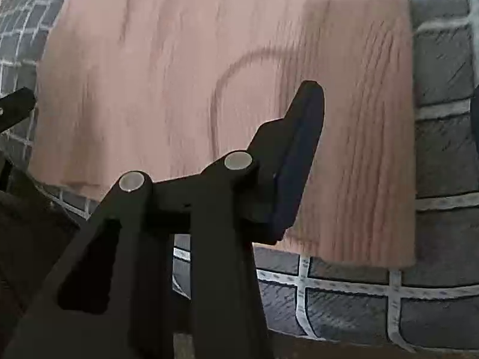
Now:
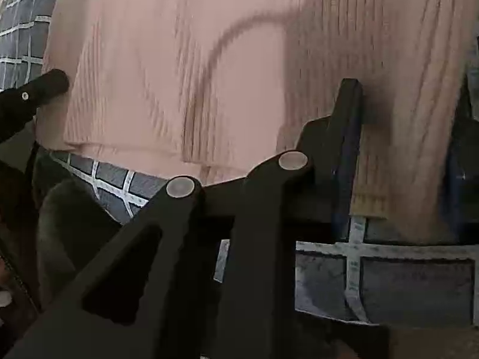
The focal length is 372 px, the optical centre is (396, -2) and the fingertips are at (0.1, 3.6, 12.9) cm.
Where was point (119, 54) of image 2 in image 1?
[108, 115]
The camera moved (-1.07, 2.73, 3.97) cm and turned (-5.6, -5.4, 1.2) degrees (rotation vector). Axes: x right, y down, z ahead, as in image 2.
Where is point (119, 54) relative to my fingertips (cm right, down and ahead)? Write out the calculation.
In image 1: (108, 115)
Lens distortion: too large to triangulate
Depth ≈ 15.3 cm
Right of the camera ≈ -14.5 cm
Down from the camera ≈ 2.9 cm
From the fingertips = (right, down, depth) − fingertips = (-14.5, 2.9, 15.3) − (0.1, 3.6, 12.9) = (-14.6, -0.7, 2.4) cm
Between the fingers? no
